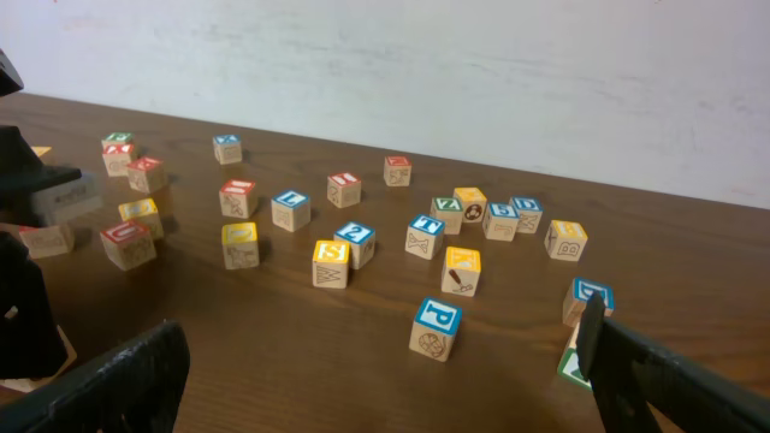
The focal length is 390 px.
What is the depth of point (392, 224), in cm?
44.5
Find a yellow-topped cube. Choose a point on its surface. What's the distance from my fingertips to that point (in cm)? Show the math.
Where the fingertips would meet: at (380, 358), depth: about 9.5 cm
Yellow-topped cube: at (238, 233), depth: about 35.4 cm
Forward = object depth - fingertip depth = 35.4 - 9.5 = 25.9 cm
Right of the fingertips: about -12.9 cm
Down from the fingertips: about -1.8 cm
Distance = sqrt(forward^2 + right^2 + down^2) = sqrt(25.9^2 + (-12.9)^2 + (-1.8)^2) = 29.0 cm
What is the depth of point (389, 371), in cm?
28.3
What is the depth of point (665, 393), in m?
0.07
